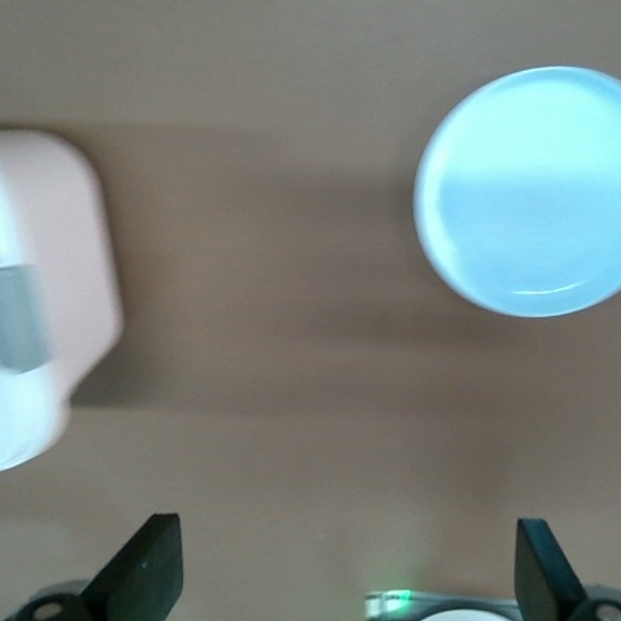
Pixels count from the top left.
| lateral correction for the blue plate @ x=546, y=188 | right 13.1 centimeters |
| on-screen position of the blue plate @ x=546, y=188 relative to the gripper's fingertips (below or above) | above |
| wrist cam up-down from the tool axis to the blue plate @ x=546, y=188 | up 13.1 centimeters |
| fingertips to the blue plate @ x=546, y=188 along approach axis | 28.3 centimeters |
